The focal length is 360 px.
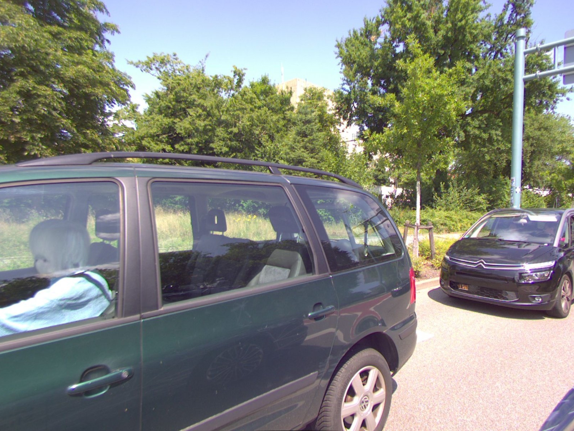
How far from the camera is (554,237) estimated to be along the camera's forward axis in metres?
5.73

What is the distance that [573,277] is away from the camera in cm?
533

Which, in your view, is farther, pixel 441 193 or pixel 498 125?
pixel 441 193

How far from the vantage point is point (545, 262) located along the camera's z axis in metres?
5.04

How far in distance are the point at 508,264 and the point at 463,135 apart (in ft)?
77.4

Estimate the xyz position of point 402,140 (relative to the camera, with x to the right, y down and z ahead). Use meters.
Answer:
(2.78, -1.74, 8.50)

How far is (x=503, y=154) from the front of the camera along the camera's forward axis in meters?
32.8

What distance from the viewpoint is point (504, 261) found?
5.19 meters

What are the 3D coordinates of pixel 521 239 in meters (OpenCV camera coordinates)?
(3.81, 0.38, 5.68)

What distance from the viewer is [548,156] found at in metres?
32.3

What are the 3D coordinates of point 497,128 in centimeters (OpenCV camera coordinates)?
(1406, -556, 2332)

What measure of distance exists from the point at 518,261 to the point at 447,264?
1186mm

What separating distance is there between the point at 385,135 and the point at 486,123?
18.9 m

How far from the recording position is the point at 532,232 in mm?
7747

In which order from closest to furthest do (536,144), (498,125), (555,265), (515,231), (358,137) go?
(555,265) → (515,231) → (358,137) → (498,125) → (536,144)

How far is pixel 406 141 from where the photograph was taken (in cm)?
855

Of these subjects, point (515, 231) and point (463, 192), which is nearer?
point (515, 231)

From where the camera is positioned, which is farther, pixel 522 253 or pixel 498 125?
pixel 498 125

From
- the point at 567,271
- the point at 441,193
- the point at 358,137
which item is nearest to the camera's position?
the point at 567,271

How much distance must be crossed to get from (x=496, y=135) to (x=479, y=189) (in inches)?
136

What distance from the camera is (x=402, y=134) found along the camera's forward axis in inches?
331

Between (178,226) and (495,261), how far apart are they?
5213 millimetres

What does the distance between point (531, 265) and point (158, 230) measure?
5295 mm
